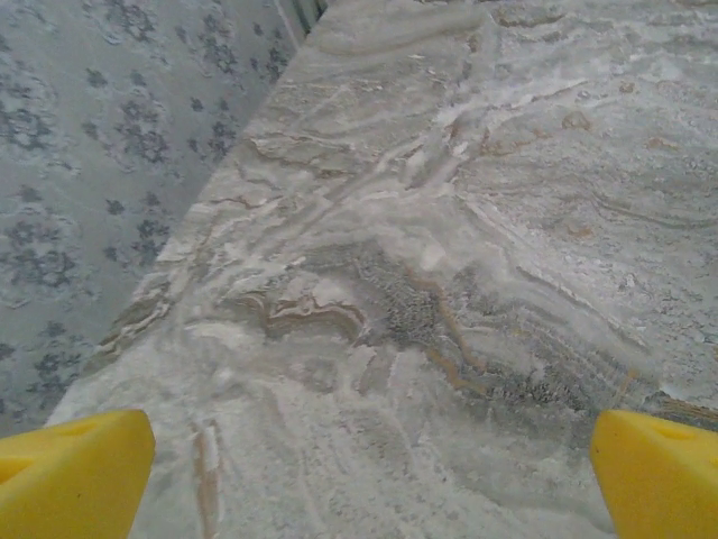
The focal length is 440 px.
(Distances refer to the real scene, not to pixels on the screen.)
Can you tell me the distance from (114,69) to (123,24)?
0.109 feet

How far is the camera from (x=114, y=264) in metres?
0.32

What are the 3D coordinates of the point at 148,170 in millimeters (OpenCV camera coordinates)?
(-166, -77, 336)

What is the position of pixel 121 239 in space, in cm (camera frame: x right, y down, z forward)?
(-17.9, -2.2, 32.3)

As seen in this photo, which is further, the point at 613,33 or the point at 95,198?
the point at 95,198

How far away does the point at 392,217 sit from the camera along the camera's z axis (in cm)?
23.6

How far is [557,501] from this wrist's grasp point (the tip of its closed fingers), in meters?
0.09

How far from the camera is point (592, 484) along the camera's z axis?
0.457 ft

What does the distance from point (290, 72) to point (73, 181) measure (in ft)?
0.61

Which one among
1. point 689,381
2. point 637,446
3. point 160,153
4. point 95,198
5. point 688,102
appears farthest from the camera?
point 160,153

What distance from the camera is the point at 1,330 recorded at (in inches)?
10.13

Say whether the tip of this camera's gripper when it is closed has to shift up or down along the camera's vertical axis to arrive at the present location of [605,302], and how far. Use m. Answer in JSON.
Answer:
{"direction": "up", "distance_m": 0.022}

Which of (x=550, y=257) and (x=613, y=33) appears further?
(x=613, y=33)

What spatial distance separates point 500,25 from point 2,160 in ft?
1.08

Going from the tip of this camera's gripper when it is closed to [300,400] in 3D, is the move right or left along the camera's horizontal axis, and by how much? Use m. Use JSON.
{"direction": "left", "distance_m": 0.029}

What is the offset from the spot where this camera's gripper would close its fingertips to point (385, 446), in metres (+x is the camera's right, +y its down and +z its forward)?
(0.007, 0.032, 0.075)

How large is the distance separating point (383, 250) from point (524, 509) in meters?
0.13

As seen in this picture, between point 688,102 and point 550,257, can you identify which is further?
point 688,102

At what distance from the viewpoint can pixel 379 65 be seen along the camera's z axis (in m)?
0.33

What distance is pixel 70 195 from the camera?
11.25 inches

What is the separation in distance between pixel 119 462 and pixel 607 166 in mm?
222

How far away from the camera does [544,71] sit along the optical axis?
263 millimetres

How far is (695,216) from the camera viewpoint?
180 millimetres

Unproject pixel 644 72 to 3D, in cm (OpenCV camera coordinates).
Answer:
(15.2, -10.7, 23.6)

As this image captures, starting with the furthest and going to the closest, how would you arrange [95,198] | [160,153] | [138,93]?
[160,153] → [138,93] → [95,198]

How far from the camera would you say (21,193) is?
0.26 m

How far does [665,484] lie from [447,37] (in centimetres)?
32.4
